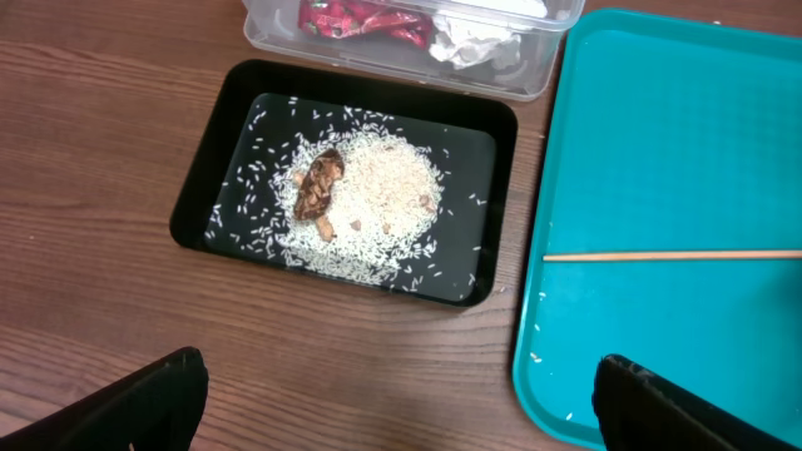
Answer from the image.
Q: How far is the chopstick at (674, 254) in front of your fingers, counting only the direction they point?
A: 23.5 centimetres
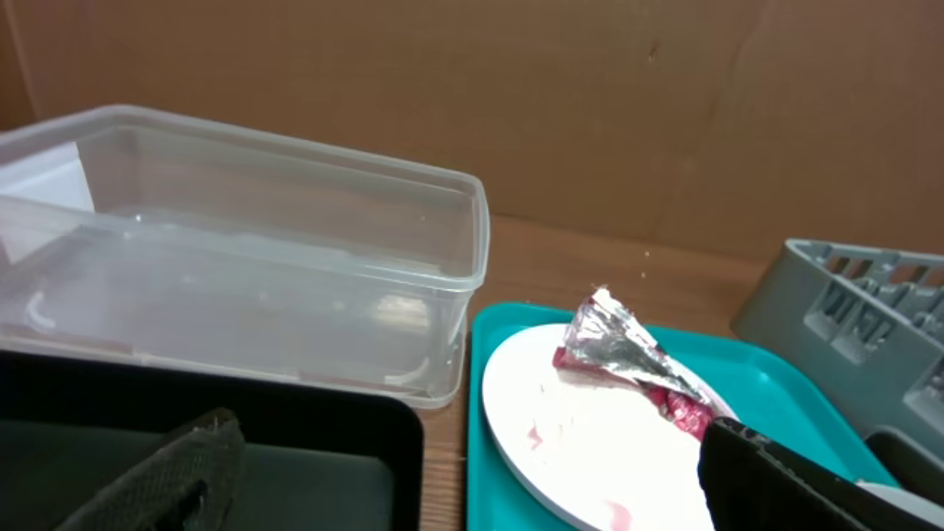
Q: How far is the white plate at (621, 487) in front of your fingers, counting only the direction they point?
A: 13.0 centimetres
